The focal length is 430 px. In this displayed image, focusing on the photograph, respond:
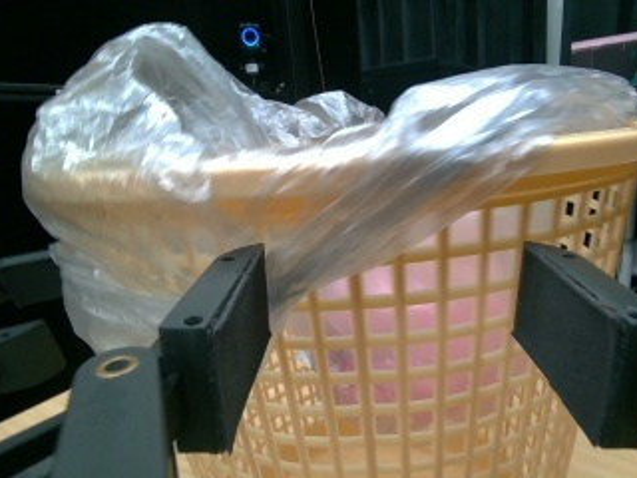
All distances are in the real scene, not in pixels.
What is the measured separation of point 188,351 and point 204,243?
4.5 centimetres

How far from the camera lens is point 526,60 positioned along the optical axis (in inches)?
73.82

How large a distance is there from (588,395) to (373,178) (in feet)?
0.193

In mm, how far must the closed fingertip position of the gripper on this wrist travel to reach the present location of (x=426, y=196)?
25

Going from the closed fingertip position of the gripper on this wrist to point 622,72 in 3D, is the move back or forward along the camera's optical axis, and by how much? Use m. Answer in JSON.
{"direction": "forward", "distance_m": 1.404}

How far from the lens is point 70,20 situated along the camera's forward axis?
107.8 centimetres

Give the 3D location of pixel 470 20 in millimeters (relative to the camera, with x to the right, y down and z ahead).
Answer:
(723, -1032, 1985)

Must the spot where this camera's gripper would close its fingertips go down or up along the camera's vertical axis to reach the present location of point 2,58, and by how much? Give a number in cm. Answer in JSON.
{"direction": "up", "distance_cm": 39.3}

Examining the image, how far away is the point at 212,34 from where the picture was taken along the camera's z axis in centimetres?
139.0

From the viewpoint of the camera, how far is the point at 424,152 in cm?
9.4

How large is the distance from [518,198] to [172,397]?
8.6cm

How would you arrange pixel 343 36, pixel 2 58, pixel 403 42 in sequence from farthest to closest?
pixel 403 42 > pixel 343 36 > pixel 2 58

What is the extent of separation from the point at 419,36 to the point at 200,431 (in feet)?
7.901

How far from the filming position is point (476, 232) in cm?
10.7

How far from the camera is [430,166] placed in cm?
9.4

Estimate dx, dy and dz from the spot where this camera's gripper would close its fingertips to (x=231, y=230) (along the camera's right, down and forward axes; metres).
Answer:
(-0.038, -0.011, -0.009)

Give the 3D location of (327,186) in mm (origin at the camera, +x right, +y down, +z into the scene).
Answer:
(2, -12, 97)

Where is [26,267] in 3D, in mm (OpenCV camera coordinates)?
(-142, 14, 222)

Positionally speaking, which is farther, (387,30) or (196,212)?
(387,30)

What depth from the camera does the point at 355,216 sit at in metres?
0.098

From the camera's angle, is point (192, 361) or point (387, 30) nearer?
point (192, 361)

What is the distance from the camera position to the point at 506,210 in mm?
103

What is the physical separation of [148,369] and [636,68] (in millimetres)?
1968

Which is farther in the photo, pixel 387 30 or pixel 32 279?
pixel 387 30

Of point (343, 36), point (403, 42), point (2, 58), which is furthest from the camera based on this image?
point (403, 42)

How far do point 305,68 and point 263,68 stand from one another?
0.146 metres

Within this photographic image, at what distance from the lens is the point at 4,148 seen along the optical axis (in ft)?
3.189
